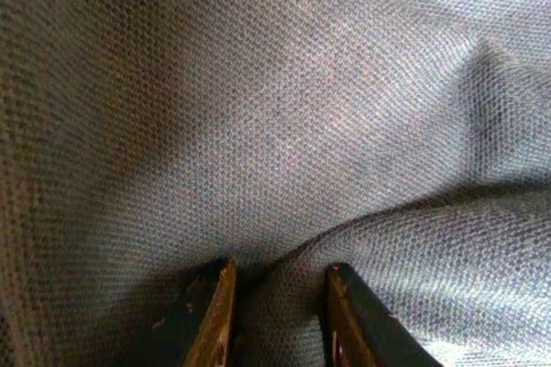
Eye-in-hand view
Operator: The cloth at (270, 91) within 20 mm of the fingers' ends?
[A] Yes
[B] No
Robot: [B] No
